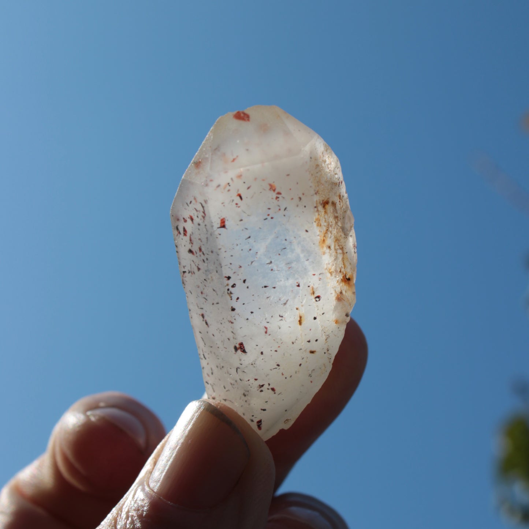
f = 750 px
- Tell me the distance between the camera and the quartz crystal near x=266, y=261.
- About 10.7 cm from the camera.
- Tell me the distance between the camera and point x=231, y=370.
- About 11.1 cm from the camera.
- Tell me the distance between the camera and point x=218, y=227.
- About 10.5 cm from the camera.
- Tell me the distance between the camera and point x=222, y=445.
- About 9.9 cm from the camera.
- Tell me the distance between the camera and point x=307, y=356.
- About 11.2 cm from the camera.
